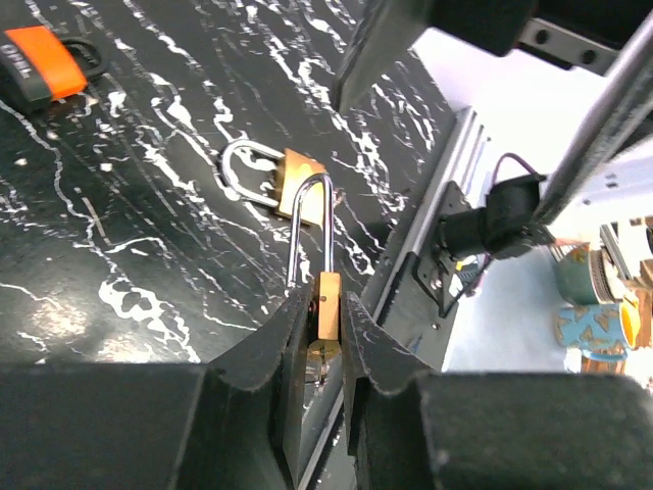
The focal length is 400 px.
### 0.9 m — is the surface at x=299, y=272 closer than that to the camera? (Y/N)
Y.

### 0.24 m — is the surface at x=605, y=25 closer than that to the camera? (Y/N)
Y.

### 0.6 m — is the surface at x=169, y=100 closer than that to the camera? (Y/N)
Y.

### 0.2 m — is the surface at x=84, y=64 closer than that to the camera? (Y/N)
N.

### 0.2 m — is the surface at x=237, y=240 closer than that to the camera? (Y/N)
N.

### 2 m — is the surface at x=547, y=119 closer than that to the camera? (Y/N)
Y.

